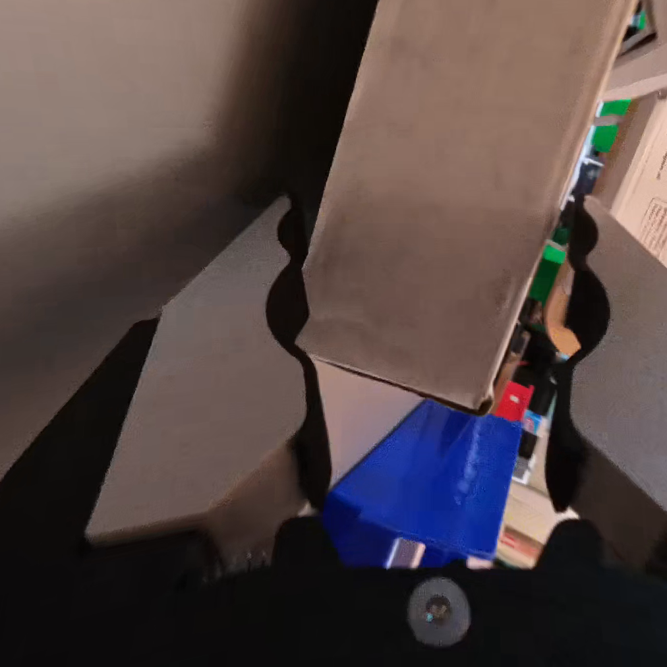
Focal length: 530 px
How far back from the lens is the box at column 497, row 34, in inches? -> It's 3.8in away.
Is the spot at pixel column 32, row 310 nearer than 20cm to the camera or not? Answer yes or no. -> Yes
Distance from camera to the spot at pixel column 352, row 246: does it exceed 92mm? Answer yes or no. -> Yes
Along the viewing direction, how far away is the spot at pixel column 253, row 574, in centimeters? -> The spot at pixel column 253, row 574 sits about 6.0cm away.
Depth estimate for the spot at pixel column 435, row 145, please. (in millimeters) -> Roughly 108mm from the viewpoint.
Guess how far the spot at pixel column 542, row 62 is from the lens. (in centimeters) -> Roughly 9.7cm.
